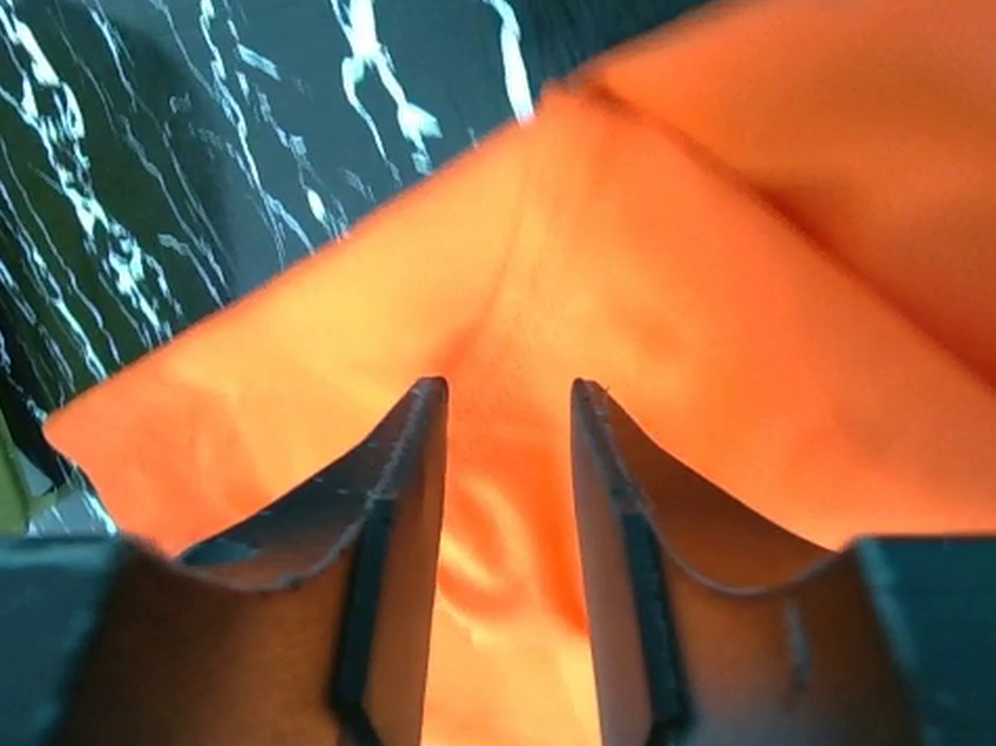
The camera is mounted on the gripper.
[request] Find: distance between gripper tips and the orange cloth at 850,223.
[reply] 0.068 metres
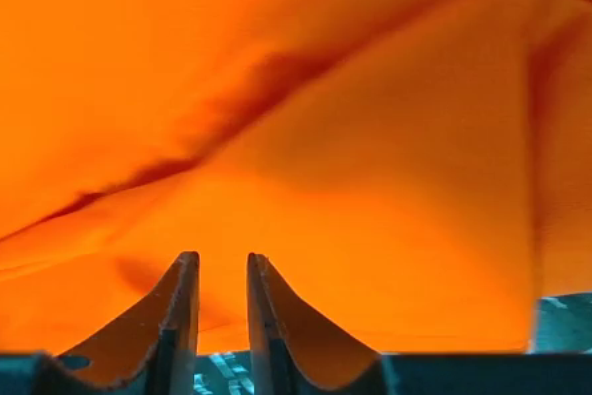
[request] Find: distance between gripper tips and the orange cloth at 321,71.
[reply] 0.063 metres
